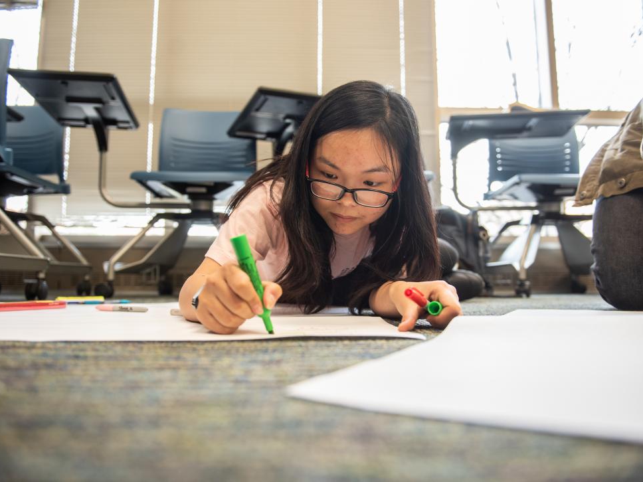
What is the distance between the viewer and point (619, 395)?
25cm

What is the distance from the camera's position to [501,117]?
194 cm

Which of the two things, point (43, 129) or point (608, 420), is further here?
point (43, 129)

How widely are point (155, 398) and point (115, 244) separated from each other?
265 cm

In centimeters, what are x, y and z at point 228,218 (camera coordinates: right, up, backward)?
(-16, 4, -80)

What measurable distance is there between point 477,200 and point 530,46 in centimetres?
131

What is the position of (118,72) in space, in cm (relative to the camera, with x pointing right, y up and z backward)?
(-121, 101, -275)

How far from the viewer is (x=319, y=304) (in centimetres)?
86

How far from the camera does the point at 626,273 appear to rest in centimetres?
106

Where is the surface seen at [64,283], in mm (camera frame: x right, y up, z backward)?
(-1492, -249, -2665)

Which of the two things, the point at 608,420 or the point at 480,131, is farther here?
the point at 480,131

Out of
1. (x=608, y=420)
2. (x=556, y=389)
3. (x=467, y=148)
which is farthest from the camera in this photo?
(x=467, y=148)

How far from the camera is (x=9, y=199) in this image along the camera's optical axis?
2.57 metres

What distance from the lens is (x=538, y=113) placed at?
1.90 m

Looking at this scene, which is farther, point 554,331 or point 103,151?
point 103,151

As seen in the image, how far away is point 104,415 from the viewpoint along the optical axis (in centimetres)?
22

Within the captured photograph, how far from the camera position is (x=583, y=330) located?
1.61 feet

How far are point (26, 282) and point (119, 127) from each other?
2.46 feet

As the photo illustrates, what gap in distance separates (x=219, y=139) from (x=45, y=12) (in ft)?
4.89

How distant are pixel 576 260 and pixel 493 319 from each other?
198 cm

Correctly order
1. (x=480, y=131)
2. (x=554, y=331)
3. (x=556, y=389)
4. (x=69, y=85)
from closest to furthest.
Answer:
1. (x=556, y=389)
2. (x=554, y=331)
3. (x=69, y=85)
4. (x=480, y=131)

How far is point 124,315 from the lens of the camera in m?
0.77

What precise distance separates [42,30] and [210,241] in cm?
160
